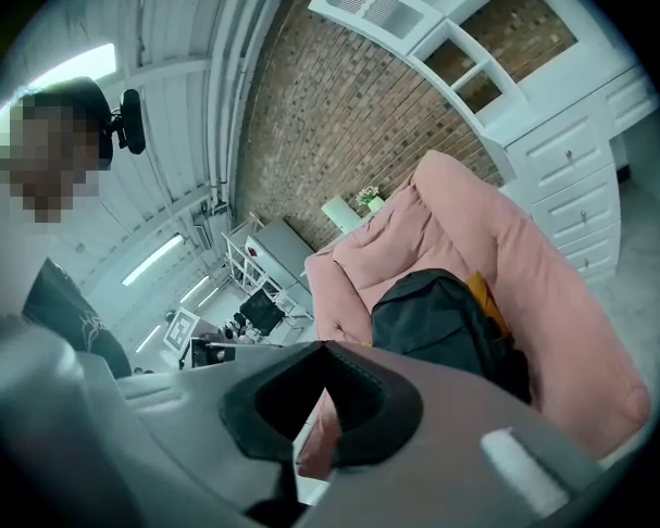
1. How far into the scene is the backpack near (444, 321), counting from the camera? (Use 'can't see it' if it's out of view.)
By my estimate, the backpack near (444, 321) is 0.26m from the camera.
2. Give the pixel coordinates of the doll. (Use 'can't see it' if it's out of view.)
can't see it
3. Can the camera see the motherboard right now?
no
